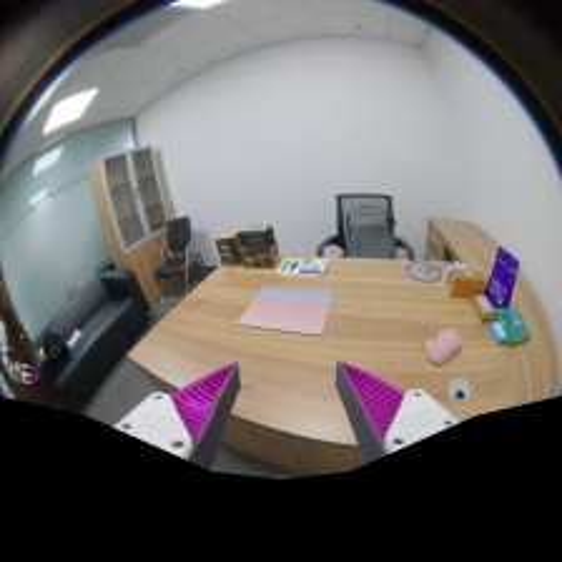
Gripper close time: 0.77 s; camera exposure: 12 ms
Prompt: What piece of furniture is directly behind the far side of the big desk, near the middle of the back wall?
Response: A black office chair with armrests is behind the desk.

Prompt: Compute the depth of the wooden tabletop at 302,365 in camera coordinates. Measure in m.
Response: 0.49

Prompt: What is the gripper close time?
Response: 0.77 s

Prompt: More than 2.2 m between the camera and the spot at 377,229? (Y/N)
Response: N

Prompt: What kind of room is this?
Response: An office

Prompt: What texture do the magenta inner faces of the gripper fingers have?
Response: Parallel ridges

